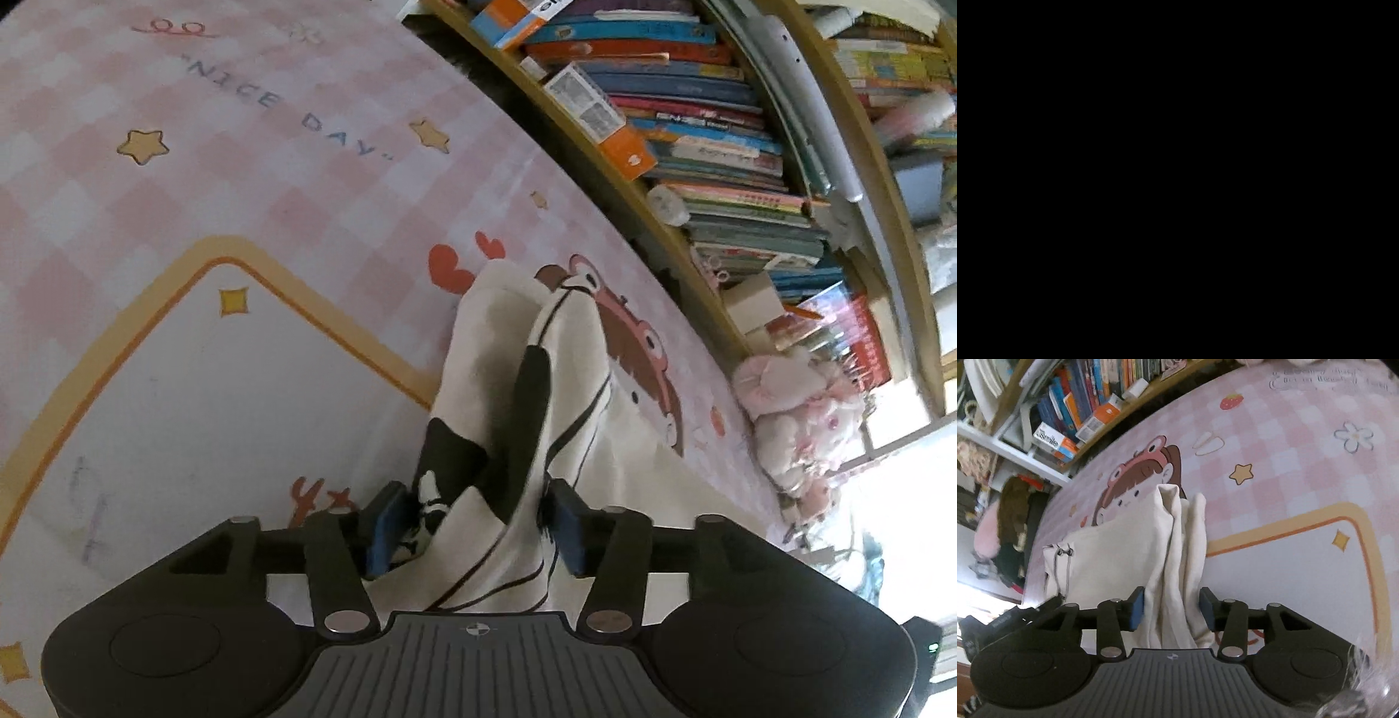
Which is at less depth: the spot at (1307, 472) or the spot at (1280, 388)? Answer: the spot at (1307, 472)
Identify the one closer to the camera: the spot at (1330, 588) or the spot at (1145, 478). Answer: the spot at (1330, 588)
The spot at (1069, 446) — depth? Roughly is fine. Answer: about 50 centimetres
